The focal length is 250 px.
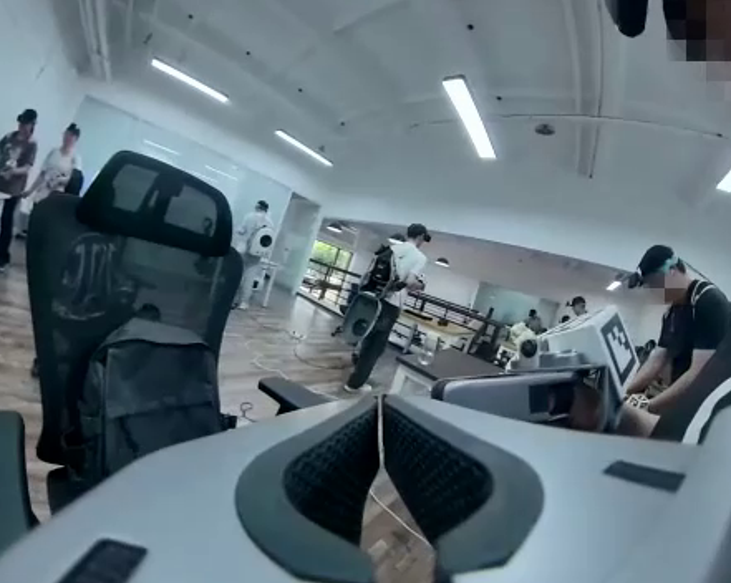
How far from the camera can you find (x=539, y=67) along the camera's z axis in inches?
67.34

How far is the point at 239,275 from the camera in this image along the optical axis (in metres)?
0.698

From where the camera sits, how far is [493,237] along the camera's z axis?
3564 mm

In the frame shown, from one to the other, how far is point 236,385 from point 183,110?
15.337ft

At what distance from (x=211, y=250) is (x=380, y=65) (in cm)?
360.3

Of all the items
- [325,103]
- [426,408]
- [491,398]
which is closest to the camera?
[426,408]

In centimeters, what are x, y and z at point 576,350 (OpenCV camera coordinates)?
(18.8, 5.6, 18.2)

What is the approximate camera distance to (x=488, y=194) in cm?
355.8

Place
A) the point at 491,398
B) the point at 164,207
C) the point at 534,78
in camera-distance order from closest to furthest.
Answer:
the point at 491,398 < the point at 164,207 < the point at 534,78

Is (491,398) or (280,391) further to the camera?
(280,391)

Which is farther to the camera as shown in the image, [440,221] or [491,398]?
[440,221]

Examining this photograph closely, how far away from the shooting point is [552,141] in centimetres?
258.0

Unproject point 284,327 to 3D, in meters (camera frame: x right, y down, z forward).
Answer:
(-1.164, 0.518, 3.506)

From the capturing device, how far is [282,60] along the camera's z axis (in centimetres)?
286.6

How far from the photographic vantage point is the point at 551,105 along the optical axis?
211.9 cm

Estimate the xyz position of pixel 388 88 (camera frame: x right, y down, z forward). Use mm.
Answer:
(325, -3004, 3035)

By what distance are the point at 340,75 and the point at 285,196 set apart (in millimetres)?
2829

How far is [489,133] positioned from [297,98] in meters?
3.466

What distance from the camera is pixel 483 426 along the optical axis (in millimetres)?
75

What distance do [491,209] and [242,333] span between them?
3939 millimetres

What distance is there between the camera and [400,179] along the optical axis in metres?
4.403

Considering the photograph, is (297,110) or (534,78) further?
(297,110)

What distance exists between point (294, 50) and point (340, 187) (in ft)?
9.445
